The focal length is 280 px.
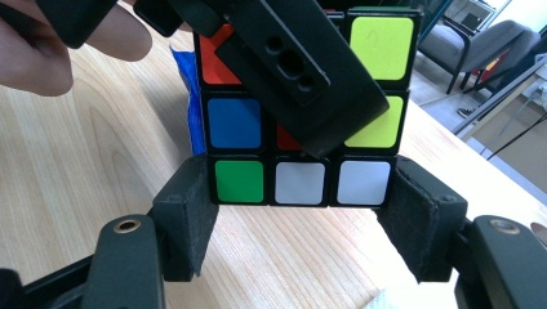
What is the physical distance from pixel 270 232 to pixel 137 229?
0.148 m

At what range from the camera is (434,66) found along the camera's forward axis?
3.429 meters

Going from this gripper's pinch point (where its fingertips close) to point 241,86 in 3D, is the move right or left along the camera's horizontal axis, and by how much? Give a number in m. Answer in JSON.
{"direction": "left", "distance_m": 0.017}

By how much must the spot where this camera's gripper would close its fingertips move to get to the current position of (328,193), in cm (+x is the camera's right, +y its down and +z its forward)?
(0.8, 0.6, -2.6)

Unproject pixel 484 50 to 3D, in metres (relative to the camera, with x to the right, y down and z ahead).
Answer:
(2.121, -1.039, 2.785)

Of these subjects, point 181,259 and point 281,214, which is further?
point 281,214

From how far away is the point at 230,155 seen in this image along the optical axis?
8.3 centimetres

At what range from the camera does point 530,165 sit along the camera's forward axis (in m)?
1.245

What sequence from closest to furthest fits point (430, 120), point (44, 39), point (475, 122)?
point (44, 39) → point (430, 120) → point (475, 122)

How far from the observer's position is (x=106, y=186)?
182mm

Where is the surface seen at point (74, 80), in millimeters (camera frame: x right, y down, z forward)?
(-168, -63, 235)

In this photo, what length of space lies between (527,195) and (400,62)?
479mm

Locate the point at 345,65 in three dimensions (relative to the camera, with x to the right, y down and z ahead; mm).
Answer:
(16, -19, 61)

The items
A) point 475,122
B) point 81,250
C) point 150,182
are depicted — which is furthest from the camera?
point 475,122

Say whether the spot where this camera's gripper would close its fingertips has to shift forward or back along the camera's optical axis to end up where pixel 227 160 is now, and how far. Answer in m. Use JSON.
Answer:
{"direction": "back", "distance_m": 0.029}

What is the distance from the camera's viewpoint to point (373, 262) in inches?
8.59

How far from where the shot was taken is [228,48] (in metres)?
0.063

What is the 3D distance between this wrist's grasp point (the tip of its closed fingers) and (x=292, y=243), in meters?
0.108

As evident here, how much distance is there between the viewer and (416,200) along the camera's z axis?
0.075 metres

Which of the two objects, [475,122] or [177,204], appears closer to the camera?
[177,204]

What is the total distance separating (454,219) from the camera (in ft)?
0.225

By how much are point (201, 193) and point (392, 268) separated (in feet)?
0.652

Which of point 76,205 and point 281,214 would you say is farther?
point 281,214

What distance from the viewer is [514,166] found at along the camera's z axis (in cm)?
129.1

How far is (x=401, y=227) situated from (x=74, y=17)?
10.4 cm

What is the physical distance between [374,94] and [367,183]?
0.104 feet

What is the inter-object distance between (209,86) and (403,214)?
66 mm
